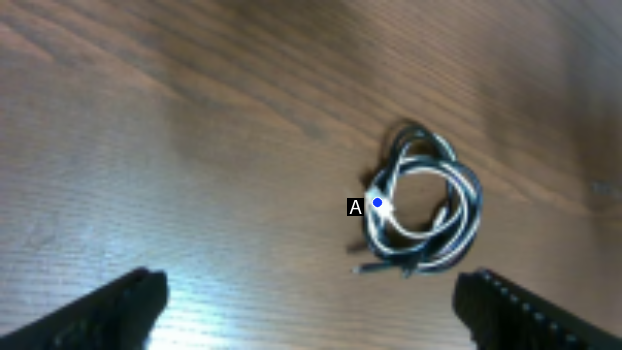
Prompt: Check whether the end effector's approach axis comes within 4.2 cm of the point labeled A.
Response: no

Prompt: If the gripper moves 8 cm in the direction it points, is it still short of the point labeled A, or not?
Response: yes

